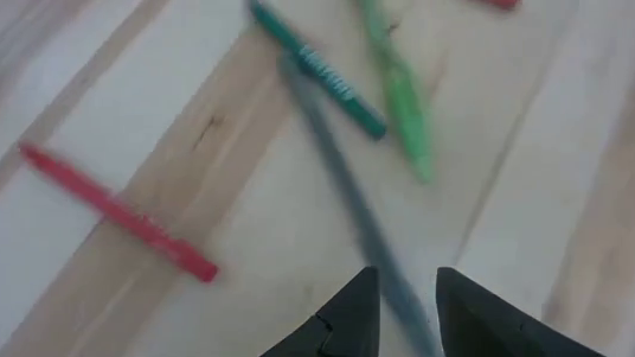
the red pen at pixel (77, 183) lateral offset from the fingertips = Left by 124 mm
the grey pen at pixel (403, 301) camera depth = 158 mm
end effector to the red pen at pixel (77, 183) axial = 46 mm
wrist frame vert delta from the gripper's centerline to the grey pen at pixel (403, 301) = Down by 32 mm
